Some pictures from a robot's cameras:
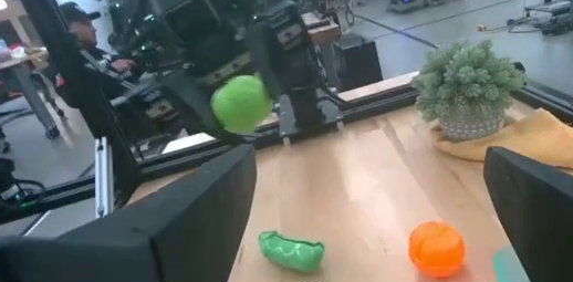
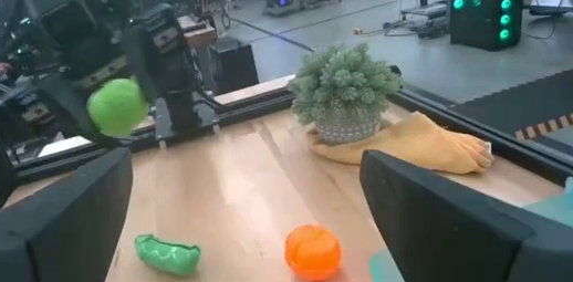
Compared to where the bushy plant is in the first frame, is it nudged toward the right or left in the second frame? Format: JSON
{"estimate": "left"}
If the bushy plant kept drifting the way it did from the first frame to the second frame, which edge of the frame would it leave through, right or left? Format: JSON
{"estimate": "left"}
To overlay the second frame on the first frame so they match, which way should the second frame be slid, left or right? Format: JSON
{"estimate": "right"}
